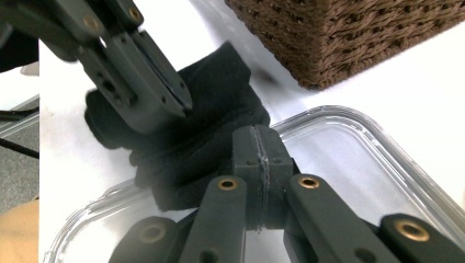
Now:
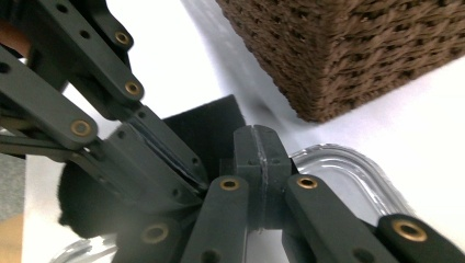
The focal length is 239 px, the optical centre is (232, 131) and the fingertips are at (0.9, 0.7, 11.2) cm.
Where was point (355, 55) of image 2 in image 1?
[350, 16]
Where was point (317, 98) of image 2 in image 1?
[317, 59]
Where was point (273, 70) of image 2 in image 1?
[275, 44]
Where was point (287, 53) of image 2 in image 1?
[288, 21]
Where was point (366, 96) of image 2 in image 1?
[361, 64]
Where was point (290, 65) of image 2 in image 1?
[290, 34]
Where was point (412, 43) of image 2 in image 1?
[400, 9]
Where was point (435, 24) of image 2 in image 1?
out of view
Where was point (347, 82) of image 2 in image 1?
[343, 45]
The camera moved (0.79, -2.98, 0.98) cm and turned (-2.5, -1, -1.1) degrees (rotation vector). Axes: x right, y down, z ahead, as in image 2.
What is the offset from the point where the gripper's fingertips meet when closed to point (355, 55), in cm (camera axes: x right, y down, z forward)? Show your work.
In image 1: (350, 16)
Lens distortion: small
Without the rotation = (350, 16) rotated by (2.5, 1, 1.1) degrees = (360, 4)
Disparity in y = 4 - 55 = -51 px
Pixels from centre = 4 - 131 = -127 px
Depth = (focal length * move down - pixels from centre * move ahead) / disparity = (239 * (-2.98) - (-127) * 0.98) / (-51) = (-712.22 - (-124.46)) / (-51) = -587.76 / (-51) = 11.5 cm
Right of the camera = (x - centre x) * depth / focal length = (355 - 232) * 11.5 / 239 = 5.9 cm
Down from the camera = (y - centre y) * depth / focal length = (55 - 131) * 11.5 / 239 = -3.7 cm
From the fingertips = (right, down, depth) - fingertips = (5.9, -3.7, 11.5) - (0.9, 0.7, 11.2) = (5.0, -4.4, 0.3) cm
Would closing now pinch that exact spot? no
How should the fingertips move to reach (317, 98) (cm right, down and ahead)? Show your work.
In image 1: (317, 59)
Lens distortion: small
Without the rotation = (317, 59) rotated by (2.5, 1, 1.1) degrees = (324, 49)
Disparity in y = 49 - 98 = -49 px
Pixels from centre = 49 - 131 = -82 px
Depth = (focal length * move down - pixels from centre * move ahead) / disparity = (239 * (-2.98) - (-82) * 0.98) / (-49) = (-712.22 - (-80.36)) / (-49) = -631.86 / (-49) = 12.9 cm
Right of the camera = (x - centre x) * depth / focal length = (317 - 232) * 12.9 / 239 = 4.6 cm
Down from the camera = (y - centre y) * depth / focal length = (98 - 131) * 12.9 / 239 = -1.8 cm
From the fingertips = (right, down, depth) - fingertips = (4.6, -1.8, 12.9) - (0.9, 0.7, 11.2) = (3.7, -2.5, 1.7) cm
Would closing now pinch that exact spot? no
